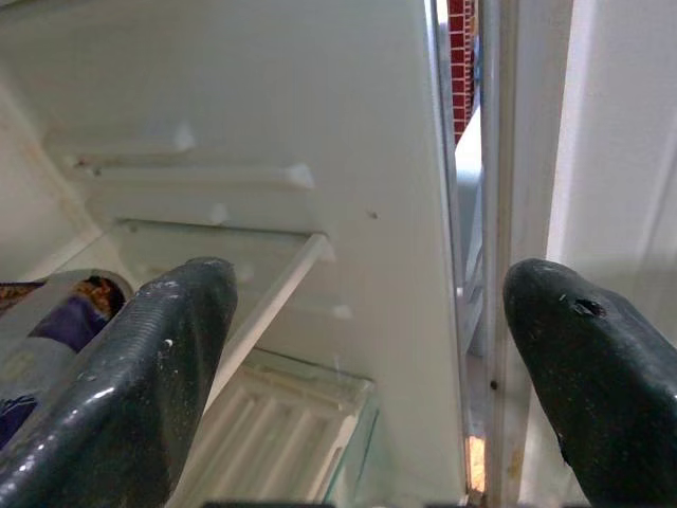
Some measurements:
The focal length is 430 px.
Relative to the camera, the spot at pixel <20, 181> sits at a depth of 0.357 meters.
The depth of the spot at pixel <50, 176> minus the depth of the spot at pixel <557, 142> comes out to 0.169 meters.
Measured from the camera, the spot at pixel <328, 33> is 0.197 meters away.
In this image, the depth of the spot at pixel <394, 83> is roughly 0.201 meters.
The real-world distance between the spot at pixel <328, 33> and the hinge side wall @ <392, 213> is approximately 0.103 meters.
